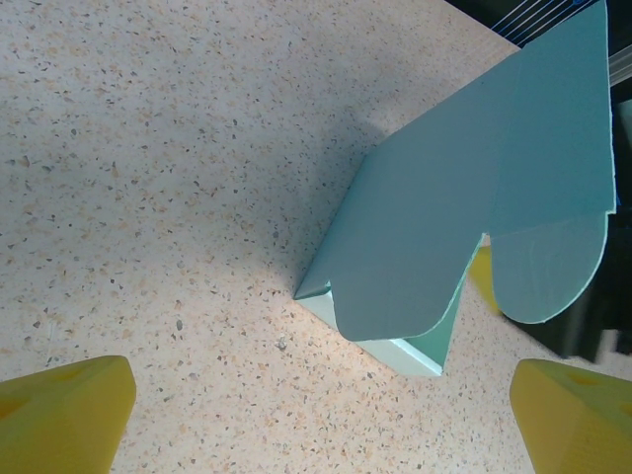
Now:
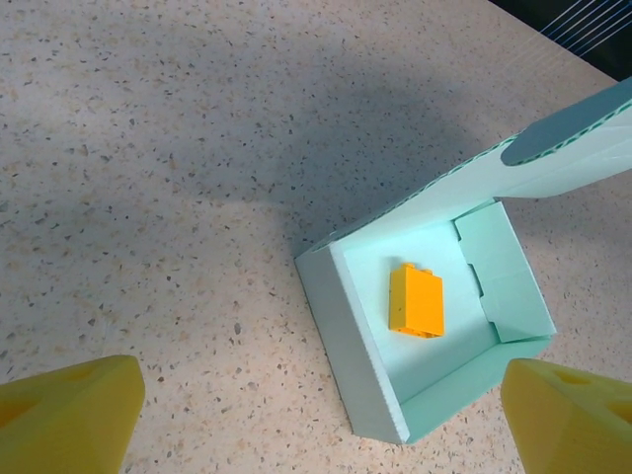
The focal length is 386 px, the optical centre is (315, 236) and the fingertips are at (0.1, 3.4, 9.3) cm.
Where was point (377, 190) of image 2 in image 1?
[319, 190]
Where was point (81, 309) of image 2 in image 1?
[26, 313]
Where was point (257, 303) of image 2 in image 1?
[198, 301]
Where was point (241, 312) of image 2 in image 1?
[183, 310]
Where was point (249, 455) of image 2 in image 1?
[189, 438]
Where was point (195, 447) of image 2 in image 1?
[138, 433]
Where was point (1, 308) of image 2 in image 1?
out of view
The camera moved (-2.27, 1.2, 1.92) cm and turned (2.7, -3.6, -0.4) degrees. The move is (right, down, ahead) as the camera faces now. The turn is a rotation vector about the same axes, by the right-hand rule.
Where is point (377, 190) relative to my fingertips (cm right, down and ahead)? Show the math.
Same point in image 1: (319, 190)
Lens distortion: small
Corrected for the turn = (319, 190) rotated by (-2.7, 3.6, 0.4) degrees = (343, 208)
Shift in x = 343 - 377 = -34 px
Pixels from centre = 343 - 315 = 28 px
Depth = (focal length * move right - pixels from centre * move ahead) / shift = (386 * (-2.27) - 28 * 1.92) / (-34) = (-876.22 - 53.76) / (-34) = -929.98 / (-34) = 27.4 cm
Right of the camera = (x - centre x) * depth / focal length = (377 - 315) * 27.4 / 386 = 4.4 cm
Down from the camera = (y - centre y) * depth / focal length = (190 - 236) * 27.4 / 386 = -3.3 cm
From the fingertips = (right, down, depth) - fingertips = (4.4, -3.3, 27.4) - (0.1, 3.4, 9.3) = (4.3, -6.7, 18.1) cm
Would the fingertips close on that exact spot? no
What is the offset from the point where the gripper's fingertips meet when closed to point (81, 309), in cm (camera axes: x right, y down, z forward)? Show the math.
Same point in image 1: (26, 313)
Lens distortion: small, but the parallax is too slight for a reliable depth
Estimated depth: about 16.2 cm
Right of the camera: about -10.0 cm
Down from the camera: about 3.1 cm
From the fingertips = (right, down, depth) - fingertips = (-10.0, 3.1, 16.2) - (0.1, 3.4, 9.3) = (-10.1, -0.3, 6.9) cm
Would the fingertips close on that exact spot? no
